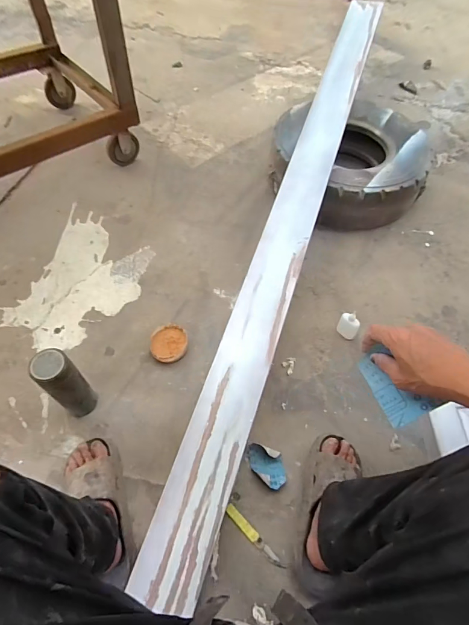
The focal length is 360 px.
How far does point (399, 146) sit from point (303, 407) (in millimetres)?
886

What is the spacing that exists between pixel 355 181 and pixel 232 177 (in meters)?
0.42

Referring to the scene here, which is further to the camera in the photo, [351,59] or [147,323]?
[351,59]

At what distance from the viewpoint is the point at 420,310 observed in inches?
38.89

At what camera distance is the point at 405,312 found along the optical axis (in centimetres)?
97.8

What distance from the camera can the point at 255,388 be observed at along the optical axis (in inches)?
29.34

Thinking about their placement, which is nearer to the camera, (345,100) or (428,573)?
(428,573)

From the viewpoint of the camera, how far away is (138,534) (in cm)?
69.2

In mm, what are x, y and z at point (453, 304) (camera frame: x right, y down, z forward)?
(614, -23, 1017)

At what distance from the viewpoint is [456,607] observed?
1.026ft

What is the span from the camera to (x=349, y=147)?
4.037 feet

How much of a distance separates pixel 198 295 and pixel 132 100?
61.3 centimetres

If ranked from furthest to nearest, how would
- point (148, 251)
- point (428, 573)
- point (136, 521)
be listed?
point (148, 251) > point (136, 521) > point (428, 573)

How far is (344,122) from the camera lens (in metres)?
1.05

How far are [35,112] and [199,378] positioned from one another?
4.042 ft

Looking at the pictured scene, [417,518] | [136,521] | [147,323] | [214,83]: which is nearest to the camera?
[417,518]

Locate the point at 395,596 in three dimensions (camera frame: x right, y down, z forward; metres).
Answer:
(0.157, 0.277, 0.354)

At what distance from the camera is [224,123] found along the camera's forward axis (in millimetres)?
1418

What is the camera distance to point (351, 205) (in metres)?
1.06

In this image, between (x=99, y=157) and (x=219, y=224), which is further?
(x=99, y=157)

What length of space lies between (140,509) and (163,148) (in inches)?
45.24

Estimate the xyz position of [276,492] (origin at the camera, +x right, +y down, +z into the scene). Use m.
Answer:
(0.086, 0.370, 0.744)

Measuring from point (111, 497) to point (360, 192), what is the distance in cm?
96.3
